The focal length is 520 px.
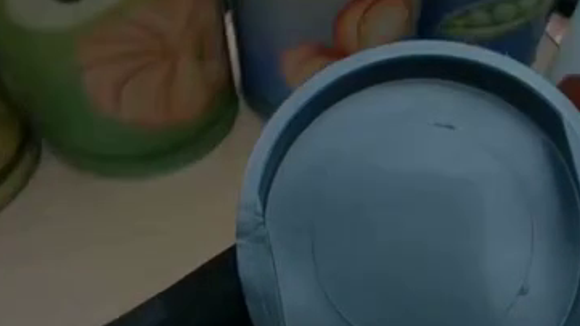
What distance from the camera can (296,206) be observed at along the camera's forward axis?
0.090 meters

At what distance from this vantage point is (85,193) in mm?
177

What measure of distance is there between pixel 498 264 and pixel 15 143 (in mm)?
147

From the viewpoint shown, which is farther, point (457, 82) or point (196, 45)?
point (196, 45)

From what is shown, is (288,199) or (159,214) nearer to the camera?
(288,199)

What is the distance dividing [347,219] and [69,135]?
10.9 cm

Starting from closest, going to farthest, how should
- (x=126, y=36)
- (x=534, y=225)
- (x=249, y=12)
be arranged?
(x=534, y=225)
(x=126, y=36)
(x=249, y=12)

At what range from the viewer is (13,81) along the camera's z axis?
158 mm

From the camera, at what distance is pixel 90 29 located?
13.6 centimetres

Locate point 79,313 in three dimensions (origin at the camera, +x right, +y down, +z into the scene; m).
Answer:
(-0.056, 0.041, 0.152)

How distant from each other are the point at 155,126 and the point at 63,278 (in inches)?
1.98

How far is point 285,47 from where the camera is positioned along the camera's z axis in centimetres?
16.5

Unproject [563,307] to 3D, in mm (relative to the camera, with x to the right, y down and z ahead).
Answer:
(45, 24, 79)

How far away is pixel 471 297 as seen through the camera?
3.31 inches

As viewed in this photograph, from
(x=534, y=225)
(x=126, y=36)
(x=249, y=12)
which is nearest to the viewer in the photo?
(x=534, y=225)

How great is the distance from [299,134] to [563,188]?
1.83 inches

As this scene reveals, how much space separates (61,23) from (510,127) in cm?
10.7

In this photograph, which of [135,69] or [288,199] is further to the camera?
[135,69]

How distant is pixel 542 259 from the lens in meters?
0.082

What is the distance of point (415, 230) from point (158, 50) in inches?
3.59

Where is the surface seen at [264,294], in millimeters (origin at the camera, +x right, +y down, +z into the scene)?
(-4, 21, 82)

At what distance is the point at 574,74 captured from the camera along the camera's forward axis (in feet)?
0.410

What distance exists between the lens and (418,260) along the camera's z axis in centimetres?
8.7
